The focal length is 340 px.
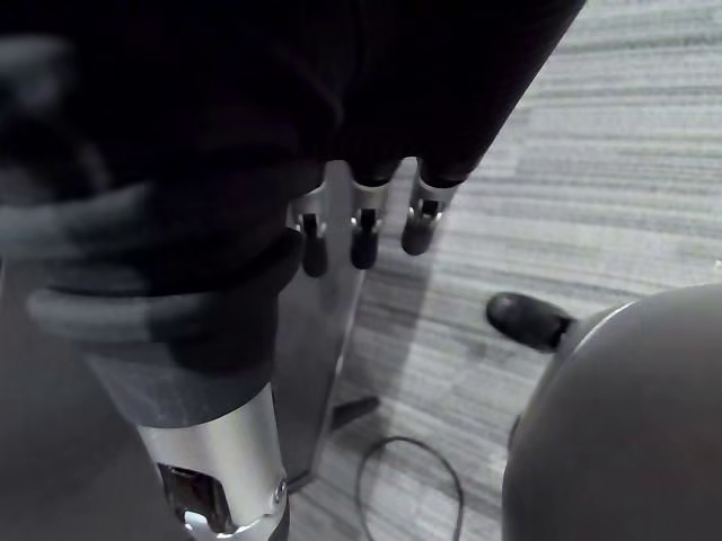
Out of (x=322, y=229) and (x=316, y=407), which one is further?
(x=316, y=407)

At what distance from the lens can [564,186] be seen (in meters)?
0.513

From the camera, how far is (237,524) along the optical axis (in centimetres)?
11.5

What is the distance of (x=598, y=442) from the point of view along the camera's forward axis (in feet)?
0.520

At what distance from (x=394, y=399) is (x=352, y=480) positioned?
191 millimetres

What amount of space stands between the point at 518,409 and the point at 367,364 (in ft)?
0.872

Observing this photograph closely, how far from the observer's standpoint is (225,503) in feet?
0.353

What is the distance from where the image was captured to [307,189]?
6.4 centimetres

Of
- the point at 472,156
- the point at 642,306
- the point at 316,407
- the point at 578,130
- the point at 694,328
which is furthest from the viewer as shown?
the point at 578,130

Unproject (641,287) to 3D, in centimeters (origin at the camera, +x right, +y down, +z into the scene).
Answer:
(40.2, 1.1, 46.6)

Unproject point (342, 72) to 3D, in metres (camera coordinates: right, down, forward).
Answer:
(-0.001, -0.031, 0.051)

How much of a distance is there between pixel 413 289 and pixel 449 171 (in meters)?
0.525

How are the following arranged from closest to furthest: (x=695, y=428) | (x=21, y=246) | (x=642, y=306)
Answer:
1. (x=21, y=246)
2. (x=695, y=428)
3. (x=642, y=306)

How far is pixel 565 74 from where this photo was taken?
51.7 centimetres

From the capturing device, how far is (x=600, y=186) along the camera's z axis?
0.492 metres

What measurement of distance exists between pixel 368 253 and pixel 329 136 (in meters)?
0.120

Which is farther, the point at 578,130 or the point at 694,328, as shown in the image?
the point at 578,130

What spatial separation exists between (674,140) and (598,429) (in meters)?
0.502

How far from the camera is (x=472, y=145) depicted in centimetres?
8.9

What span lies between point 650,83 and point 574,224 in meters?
0.211

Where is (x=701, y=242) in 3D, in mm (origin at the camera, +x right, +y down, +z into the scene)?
(459, -49, 435)

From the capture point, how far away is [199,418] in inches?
3.20
